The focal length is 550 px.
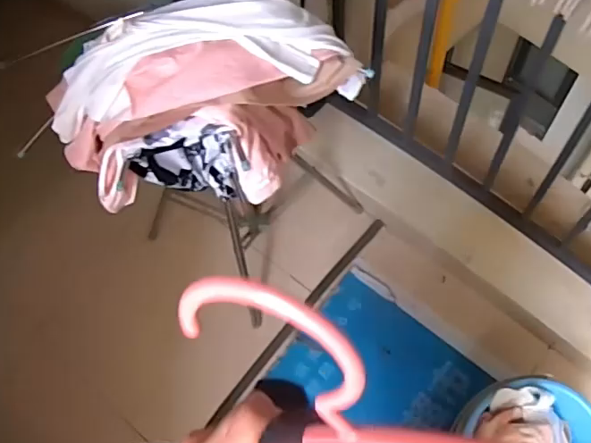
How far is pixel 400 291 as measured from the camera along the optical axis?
56.40 inches

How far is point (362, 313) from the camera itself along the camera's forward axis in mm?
1426

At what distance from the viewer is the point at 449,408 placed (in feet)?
4.18

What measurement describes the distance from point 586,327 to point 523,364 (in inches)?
7.73

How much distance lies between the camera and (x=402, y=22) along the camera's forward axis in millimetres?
1772

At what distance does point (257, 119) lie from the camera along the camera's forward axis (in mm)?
810

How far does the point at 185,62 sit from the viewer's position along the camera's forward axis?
2.342ft

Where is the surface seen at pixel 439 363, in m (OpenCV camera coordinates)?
(0.366, 0.364, 1.343)

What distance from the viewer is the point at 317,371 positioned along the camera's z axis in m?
1.37

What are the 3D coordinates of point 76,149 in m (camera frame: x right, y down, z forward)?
(-0.335, -0.120, 0.790)

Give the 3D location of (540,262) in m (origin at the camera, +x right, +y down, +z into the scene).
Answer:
(0.603, 0.092, 1.270)

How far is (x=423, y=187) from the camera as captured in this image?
4.645ft

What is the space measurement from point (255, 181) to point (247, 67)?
0.613 feet

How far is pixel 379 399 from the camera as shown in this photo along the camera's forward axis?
4.329ft
